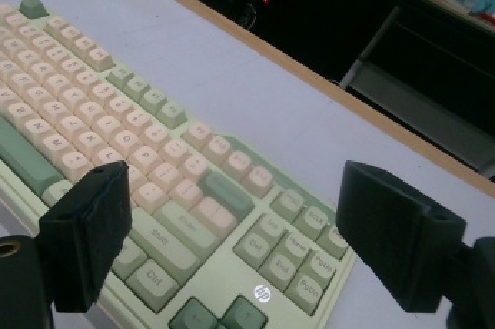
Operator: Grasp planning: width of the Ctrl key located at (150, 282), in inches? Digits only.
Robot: 0.9
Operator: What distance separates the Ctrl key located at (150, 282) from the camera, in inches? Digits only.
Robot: 6.2
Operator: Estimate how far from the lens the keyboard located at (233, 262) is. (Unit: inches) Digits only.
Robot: 7.2
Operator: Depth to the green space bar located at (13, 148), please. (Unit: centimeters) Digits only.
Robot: 18.7
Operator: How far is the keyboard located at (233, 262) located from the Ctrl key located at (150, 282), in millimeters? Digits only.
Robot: 51
